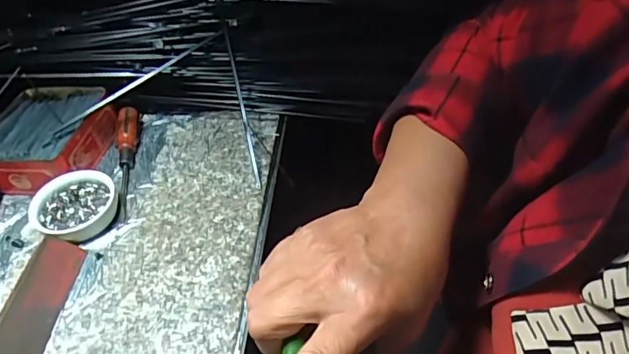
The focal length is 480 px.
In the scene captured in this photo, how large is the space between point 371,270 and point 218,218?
0.735ft

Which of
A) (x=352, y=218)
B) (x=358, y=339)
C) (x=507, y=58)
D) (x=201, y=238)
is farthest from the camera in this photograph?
(x=201, y=238)

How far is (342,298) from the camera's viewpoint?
23.6 centimetres

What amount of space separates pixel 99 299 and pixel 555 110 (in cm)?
35.7

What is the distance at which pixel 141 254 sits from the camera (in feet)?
1.353

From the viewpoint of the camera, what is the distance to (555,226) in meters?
0.257

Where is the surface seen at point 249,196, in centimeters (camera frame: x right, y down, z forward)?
(-6.1, 1.9, 45.0)

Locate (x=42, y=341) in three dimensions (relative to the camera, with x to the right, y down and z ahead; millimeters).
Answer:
(-200, 121, 351)

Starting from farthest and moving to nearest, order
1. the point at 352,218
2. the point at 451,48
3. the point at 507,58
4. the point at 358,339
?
1. the point at 451,48
2. the point at 507,58
3. the point at 352,218
4. the point at 358,339

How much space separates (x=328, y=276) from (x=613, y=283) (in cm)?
13.0

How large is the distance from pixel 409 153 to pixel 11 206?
1.302 feet

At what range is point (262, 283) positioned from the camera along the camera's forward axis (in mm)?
263

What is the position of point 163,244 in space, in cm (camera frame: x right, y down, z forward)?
(-13.2, 5.9, 41.7)

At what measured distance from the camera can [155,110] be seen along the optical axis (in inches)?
21.70

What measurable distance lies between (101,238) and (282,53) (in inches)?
10.51

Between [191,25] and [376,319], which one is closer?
[376,319]

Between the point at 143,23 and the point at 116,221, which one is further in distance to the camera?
the point at 143,23

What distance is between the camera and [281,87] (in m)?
0.530

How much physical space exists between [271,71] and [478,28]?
0.237 metres

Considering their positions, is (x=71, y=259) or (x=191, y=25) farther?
(x=191, y=25)

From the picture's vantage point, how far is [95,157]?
50.1 cm

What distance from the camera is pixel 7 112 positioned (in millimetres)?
514

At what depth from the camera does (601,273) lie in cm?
22.4
